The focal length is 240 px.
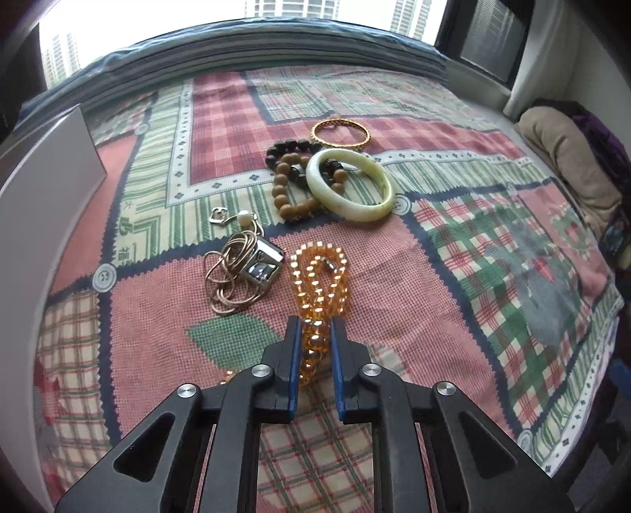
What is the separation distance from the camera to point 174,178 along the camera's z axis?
19.4 cm

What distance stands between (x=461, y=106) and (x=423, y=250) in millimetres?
536

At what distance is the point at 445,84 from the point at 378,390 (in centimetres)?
82.9

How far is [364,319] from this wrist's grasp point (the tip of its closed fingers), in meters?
0.03

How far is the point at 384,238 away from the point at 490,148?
35.7 centimetres

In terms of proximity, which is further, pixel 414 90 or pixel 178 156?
pixel 414 90

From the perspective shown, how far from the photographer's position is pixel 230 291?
0.479 feet

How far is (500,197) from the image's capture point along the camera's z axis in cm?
24.3

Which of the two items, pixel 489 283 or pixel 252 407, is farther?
pixel 489 283

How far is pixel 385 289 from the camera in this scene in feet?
0.51

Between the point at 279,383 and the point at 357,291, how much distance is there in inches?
3.57

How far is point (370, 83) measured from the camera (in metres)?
0.39

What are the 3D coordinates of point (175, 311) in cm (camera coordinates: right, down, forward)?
(-8.6, 3.1, 13.2)

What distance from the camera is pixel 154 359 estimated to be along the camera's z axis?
4.51 inches

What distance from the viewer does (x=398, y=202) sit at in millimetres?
204

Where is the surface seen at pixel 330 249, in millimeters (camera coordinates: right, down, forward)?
(11, -8, 157)

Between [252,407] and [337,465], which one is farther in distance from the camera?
[337,465]

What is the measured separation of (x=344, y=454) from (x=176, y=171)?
263 millimetres

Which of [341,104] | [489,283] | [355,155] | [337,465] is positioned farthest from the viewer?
[341,104]

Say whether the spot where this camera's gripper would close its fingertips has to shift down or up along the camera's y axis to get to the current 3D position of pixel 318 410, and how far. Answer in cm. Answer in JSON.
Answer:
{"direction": "down", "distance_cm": 4.5}

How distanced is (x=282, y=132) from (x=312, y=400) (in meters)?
0.26

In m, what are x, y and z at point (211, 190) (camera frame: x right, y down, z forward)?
(-0.087, -0.061, 0.189)

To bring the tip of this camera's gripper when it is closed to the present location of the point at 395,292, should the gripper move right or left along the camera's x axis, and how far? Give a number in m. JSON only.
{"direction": "right", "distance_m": 0.054}

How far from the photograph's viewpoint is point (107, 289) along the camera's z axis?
13.0cm

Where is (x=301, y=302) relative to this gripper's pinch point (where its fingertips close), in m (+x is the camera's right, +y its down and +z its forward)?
(-0.006, -0.011, 0.008)

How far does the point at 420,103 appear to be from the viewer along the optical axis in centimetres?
37.3

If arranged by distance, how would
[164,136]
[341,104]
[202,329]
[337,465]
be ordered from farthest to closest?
[341,104], [164,136], [202,329], [337,465]
